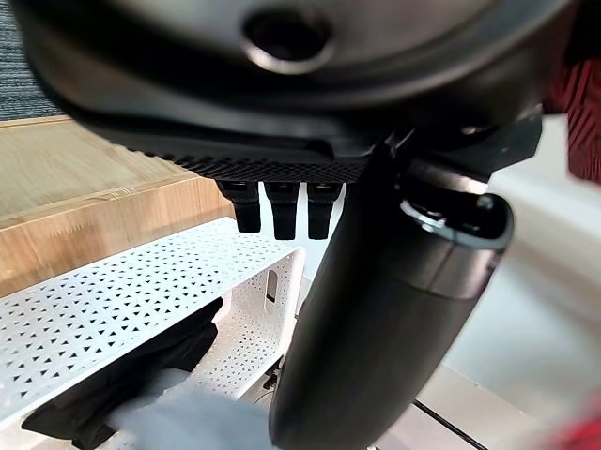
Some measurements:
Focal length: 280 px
Operator: camera to the spot at x=323, y=374 distance pls
[a] 3.6 centimeters
[b] 2.4 centimeters
[c] 8.0 centimeters
[d] 5.3 centimeters
Robot: [c]
Operator: Please report the distance between the lens and the spot at x=540, y=32.
[a] 4.5 centimeters
[b] 9.3 centimeters
Robot: [a]
Operator: In terms of distance to the camera, which is greater: the spot at x=63, y=333 or the spot at x=389, y=368?
[a] the spot at x=63, y=333
[b] the spot at x=389, y=368
Robot: [a]
Operator: Between the spot at x=407, y=322 and the spot at x=268, y=358, which is further from where the shot was taken?
[a] the spot at x=407, y=322
[b] the spot at x=268, y=358
Robot: [b]
Operator: What's the depth of the spot at x=216, y=216 in this frame?
[a] 18.8 centimeters
[b] 40.2 centimeters
[c] 85.8 centimeters
[d] 8.8 centimeters
Robot: [b]
